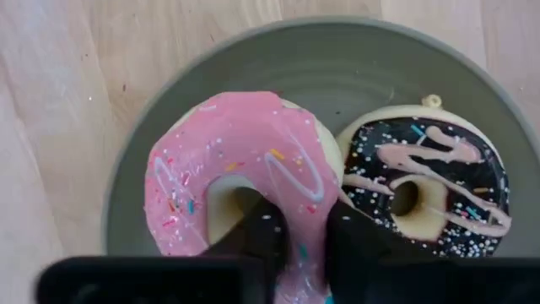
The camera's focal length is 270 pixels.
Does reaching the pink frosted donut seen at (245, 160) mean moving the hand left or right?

left

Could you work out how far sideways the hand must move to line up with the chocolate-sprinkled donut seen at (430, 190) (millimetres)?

right by 56

